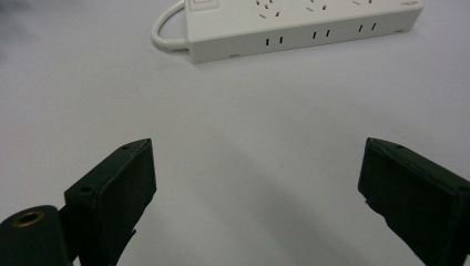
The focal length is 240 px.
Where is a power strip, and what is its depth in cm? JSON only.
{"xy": [299, 24], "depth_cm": 21.0}
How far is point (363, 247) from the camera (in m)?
0.137
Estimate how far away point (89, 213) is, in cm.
6.0
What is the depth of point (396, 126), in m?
0.178
